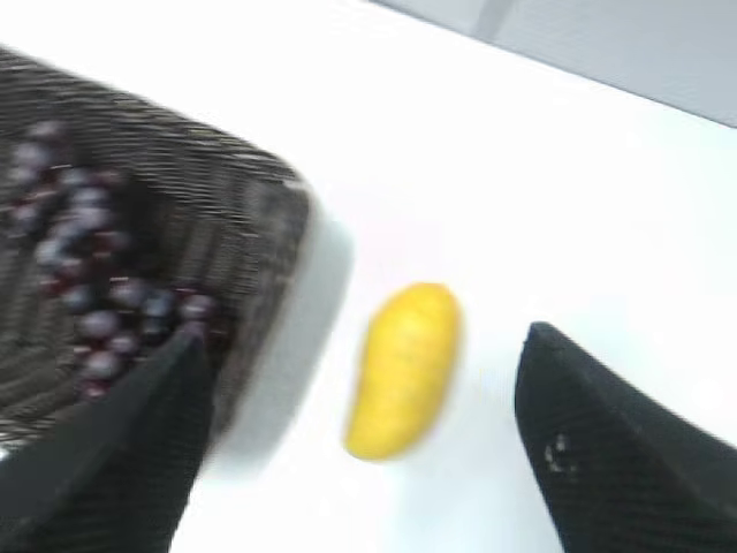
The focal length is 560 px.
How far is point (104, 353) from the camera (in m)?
0.35
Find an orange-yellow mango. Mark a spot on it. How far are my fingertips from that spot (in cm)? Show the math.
Where the fingertips would meet: pixel (365, 374), depth ≈ 12.1 cm
Orange-yellow mango: pixel (405, 366), depth ≈ 34.4 cm
Forward = object depth − fingertip depth = 34.4 − 12.1 = 22.3 cm
Right of the fingertips ≈ 2.2 cm
Down from the fingertips ≈ 4.2 cm
Total distance = √(forward² + right² + down²) = √(22.3² + 2.2² + 4.2²) = 22.8 cm
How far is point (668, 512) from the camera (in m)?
0.07
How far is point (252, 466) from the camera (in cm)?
39.1
